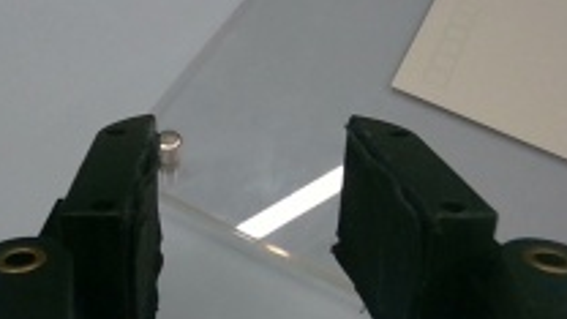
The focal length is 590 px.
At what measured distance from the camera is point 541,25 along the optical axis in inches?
10.73

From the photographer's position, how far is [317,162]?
203 mm

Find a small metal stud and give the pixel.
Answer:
(170, 145)

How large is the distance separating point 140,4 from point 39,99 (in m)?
0.07

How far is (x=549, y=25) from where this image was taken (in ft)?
0.90

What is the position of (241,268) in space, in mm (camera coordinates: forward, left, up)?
(173, 13, -32)

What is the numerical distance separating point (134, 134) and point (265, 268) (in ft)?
0.27

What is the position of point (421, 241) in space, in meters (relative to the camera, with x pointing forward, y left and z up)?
(0.083, -0.018, -0.011)

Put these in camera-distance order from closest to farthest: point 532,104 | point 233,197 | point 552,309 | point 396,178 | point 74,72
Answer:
point 552,309
point 396,178
point 233,197
point 74,72
point 532,104

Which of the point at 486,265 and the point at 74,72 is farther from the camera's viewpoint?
the point at 74,72

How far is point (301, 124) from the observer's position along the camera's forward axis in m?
0.21

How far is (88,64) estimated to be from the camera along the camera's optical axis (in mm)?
215

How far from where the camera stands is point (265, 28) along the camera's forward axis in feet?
0.80

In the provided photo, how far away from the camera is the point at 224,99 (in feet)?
0.70

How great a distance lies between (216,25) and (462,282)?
17.9 cm

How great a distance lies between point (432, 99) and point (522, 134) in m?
0.03

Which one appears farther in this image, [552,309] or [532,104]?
[532,104]

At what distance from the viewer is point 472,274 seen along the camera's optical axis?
0.273ft
